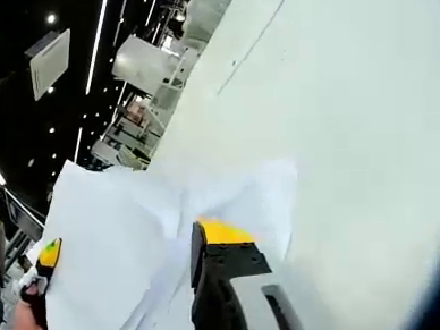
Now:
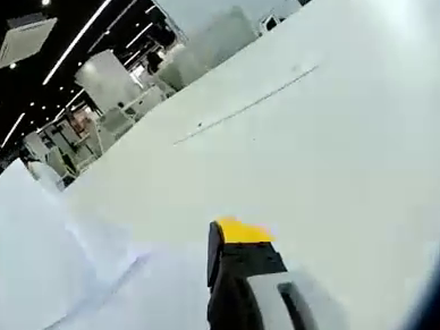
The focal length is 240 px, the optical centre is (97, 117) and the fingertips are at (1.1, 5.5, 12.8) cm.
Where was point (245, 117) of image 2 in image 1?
[266, 40]
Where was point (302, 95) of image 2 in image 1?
out of view
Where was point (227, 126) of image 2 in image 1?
[254, 57]
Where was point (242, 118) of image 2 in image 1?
[264, 43]
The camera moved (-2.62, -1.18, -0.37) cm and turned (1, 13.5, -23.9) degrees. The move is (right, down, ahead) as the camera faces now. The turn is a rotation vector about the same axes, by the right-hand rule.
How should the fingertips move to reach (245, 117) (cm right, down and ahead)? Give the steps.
In image 1: (266, 40)
Lens distortion: too large to triangulate
Depth by eye ≈ 27.7 cm
Right of the camera ≈ 19.9 cm
Down from the camera ≈ 0.0 cm
Offset = (right, down, depth) − fingertips = (19.9, 0.0, 27.7) − (1.1, 5.5, 12.8) = (18.8, -5.5, 14.9) cm
Is that point where the fingertips would close? no
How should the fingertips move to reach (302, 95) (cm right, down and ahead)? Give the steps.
In image 1: out of view, so can't triangulate
Depth by eye ≈ 19.2 cm
Right of the camera ≈ 22.8 cm
Down from the camera ≈ -2.4 cm
Offset = (right, down, depth) − fingertips = (22.8, -2.4, 19.2) − (1.1, 5.5, 12.8) = (21.7, -7.9, 6.4) cm
Is that point where the fingertips would close? no
